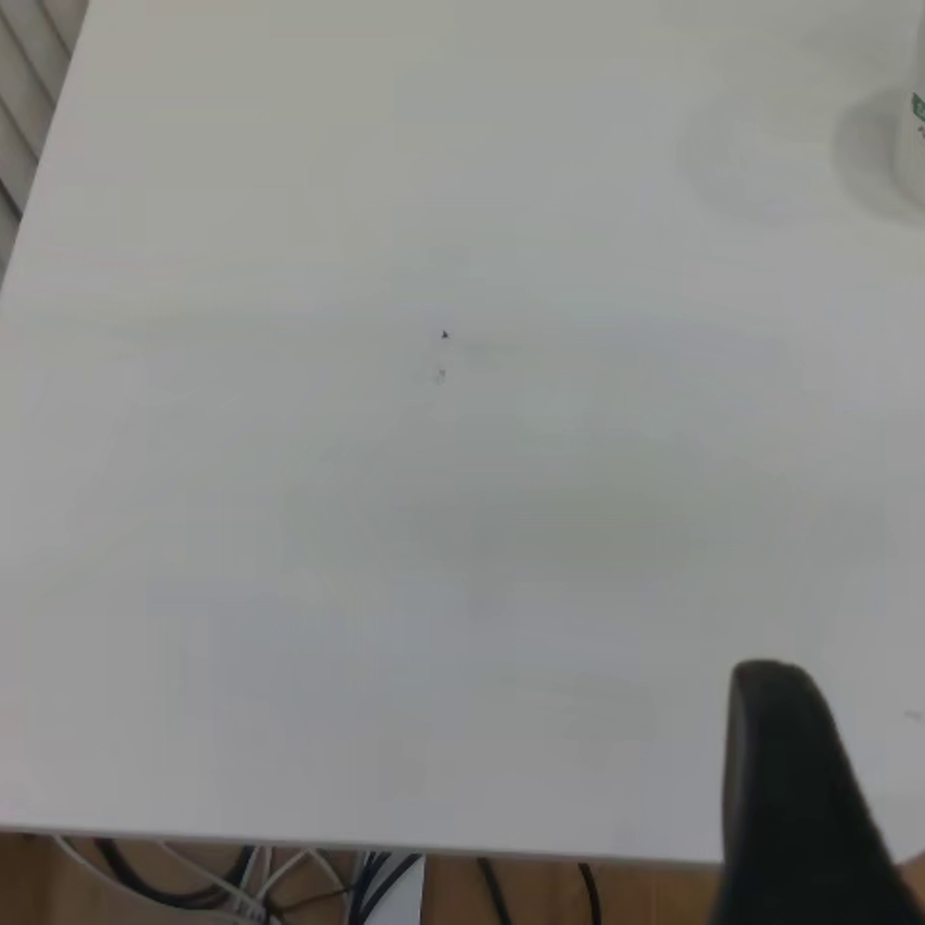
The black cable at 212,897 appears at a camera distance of 55.6 inches.
